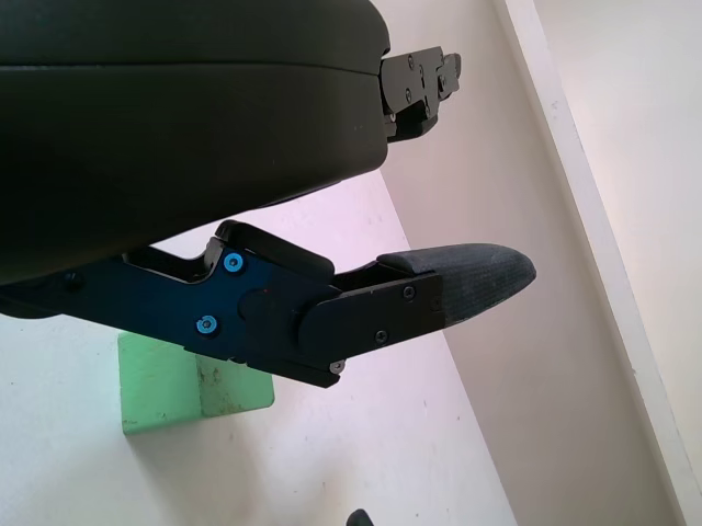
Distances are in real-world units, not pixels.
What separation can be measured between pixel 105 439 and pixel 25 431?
0.029m

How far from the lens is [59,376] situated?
16.8 cm

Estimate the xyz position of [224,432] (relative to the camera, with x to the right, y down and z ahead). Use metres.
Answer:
(-0.065, 0.090, 0.221)

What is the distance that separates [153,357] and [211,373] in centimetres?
2.8

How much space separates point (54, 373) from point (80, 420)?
0.070ft

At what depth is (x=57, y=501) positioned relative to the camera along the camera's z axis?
0.504ft

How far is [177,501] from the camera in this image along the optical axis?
18.9 cm

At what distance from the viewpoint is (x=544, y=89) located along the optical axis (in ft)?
1.315

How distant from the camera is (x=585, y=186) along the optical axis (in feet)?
1.320

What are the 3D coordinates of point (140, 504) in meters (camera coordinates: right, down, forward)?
(-0.087, 0.102, 0.177)

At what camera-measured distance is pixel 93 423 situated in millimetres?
172

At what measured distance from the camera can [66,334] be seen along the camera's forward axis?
6.89 inches

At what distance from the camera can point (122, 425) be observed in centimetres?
17.9

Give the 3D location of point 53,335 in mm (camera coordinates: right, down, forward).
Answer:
(-119, 31, 171)

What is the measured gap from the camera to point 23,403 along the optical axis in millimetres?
155
